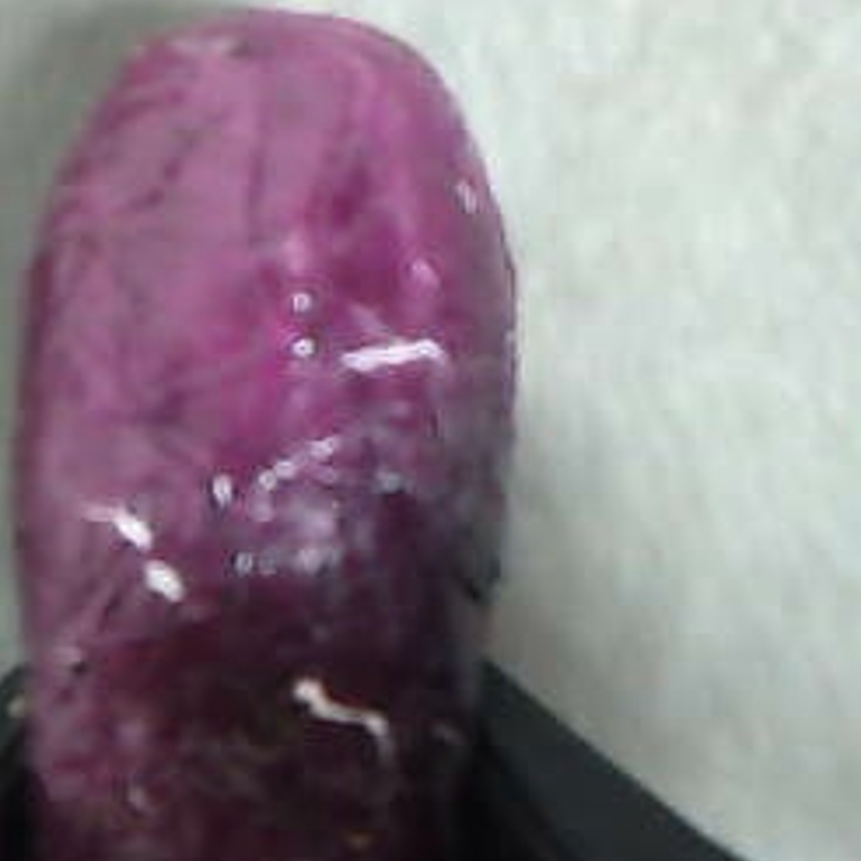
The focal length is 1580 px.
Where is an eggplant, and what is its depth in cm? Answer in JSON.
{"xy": [264, 593], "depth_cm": 9.7}
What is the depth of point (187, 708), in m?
0.098
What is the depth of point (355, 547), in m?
0.098
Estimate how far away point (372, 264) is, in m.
0.100
